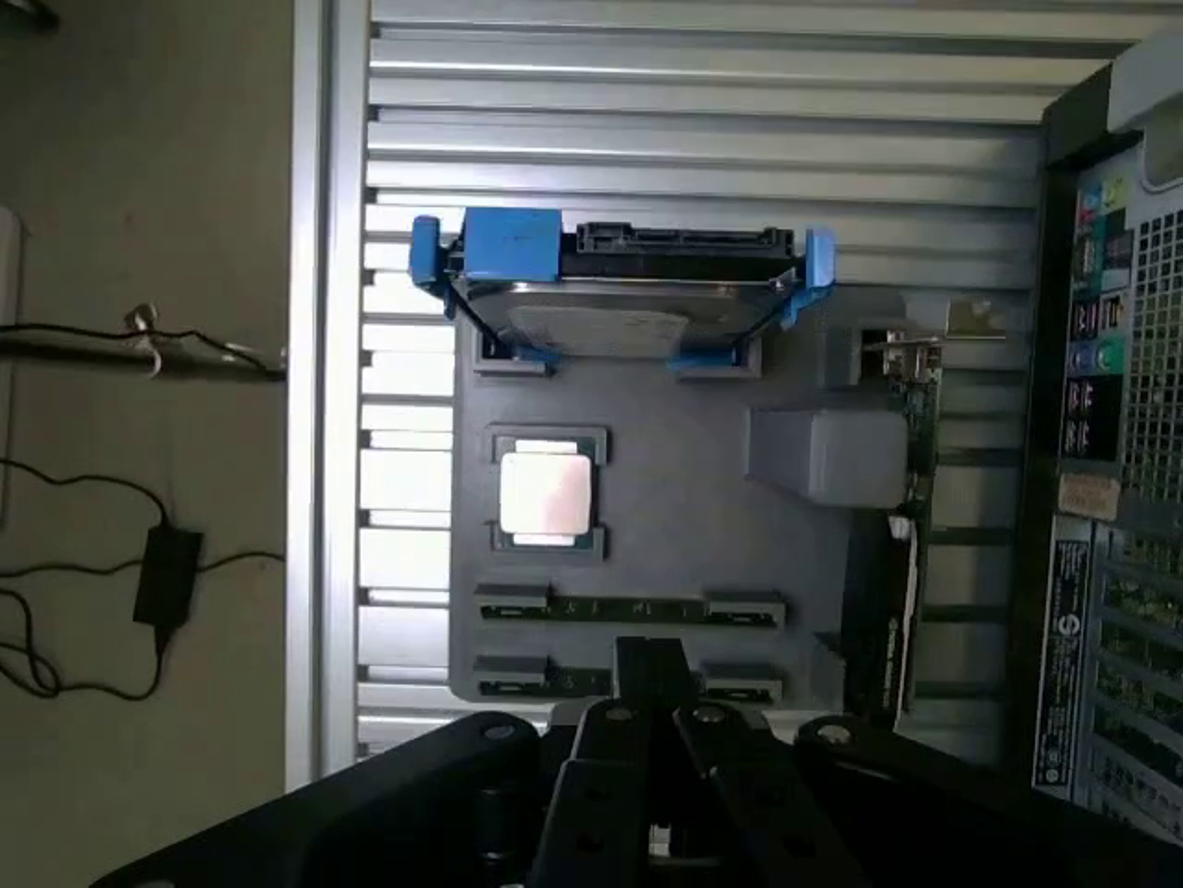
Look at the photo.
Q: What width must the gripper clear to close on the black adapter?
A: 9 cm.
Q: Next: overall length of the black adapter.
A: 18 cm.
Q: What's farther from the viewpoint: the ram or the silver drive?
A: The ram.
Q: What's the camera depth reading for the plain grey block?
A: 21 cm.
Q: Which has the lower depth value, the green card or the black adapter?
A: The green card.
Q: If I'm looking through this camera, how far away is the square chip?
A: 34 cm.
